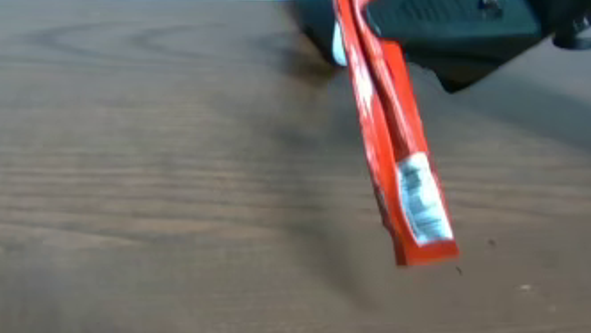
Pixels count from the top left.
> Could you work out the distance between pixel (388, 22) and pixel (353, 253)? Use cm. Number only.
14.6
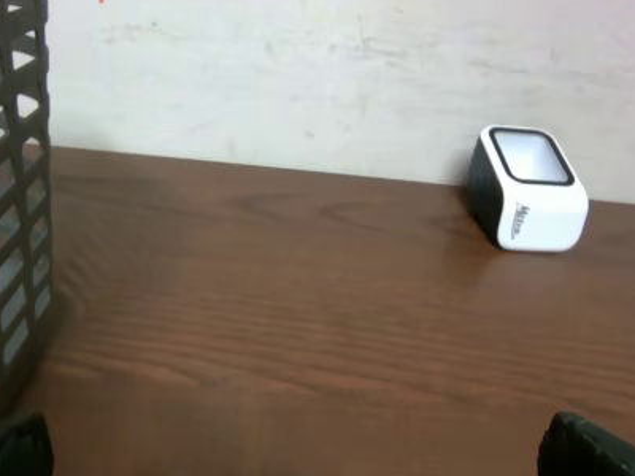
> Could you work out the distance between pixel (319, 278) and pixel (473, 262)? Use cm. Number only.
15.3
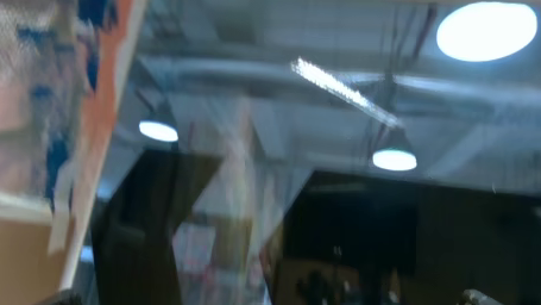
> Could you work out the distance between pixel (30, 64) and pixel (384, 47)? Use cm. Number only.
71.7
